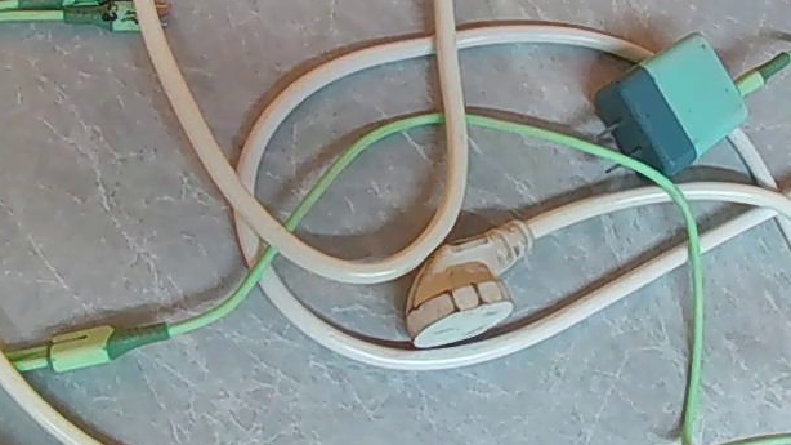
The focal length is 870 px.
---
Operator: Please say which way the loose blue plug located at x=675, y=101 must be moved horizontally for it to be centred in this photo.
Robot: Left
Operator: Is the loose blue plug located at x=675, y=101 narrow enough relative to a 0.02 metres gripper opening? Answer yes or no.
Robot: No
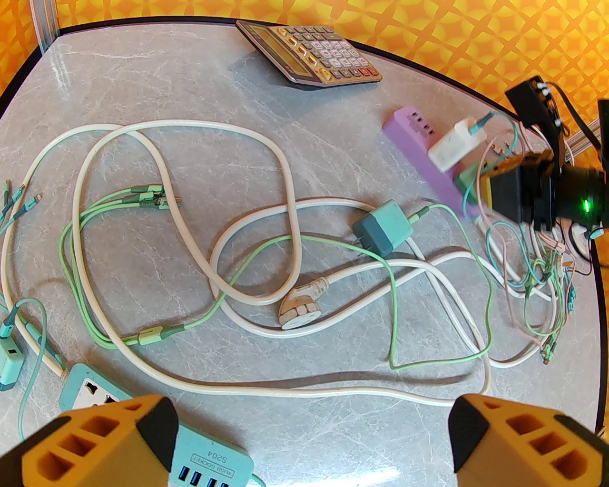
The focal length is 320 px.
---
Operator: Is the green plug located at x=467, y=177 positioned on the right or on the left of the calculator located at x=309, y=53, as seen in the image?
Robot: Right
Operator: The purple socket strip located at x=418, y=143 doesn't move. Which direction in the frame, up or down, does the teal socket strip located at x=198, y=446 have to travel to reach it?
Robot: Up
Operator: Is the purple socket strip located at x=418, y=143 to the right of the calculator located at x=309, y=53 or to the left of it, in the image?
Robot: Right
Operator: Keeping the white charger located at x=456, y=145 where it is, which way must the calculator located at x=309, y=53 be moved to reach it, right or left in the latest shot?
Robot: Right
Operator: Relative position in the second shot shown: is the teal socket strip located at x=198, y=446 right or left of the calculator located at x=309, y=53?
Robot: Left
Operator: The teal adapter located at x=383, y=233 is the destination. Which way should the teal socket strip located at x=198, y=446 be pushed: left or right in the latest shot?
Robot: Right
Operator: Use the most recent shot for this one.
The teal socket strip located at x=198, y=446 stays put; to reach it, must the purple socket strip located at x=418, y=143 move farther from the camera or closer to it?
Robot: Closer
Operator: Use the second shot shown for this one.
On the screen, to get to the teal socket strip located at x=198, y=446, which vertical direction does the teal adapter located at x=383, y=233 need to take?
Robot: Down
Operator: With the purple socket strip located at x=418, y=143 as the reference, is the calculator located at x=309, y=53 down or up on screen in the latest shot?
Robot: Up
